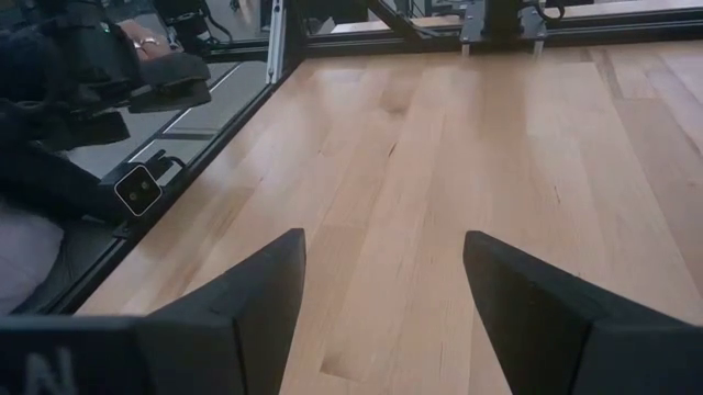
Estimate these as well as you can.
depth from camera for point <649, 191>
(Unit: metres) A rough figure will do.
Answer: That's 0.31 metres.
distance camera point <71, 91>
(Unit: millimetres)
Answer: 303 millimetres, roughly.
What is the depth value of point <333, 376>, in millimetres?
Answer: The camera is 235 millimetres from point <333, 376>.
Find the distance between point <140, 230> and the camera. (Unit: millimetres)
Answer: 374 millimetres.
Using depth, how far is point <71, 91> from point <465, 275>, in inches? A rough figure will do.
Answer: Straight line: 14 inches.
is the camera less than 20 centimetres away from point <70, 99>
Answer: nope
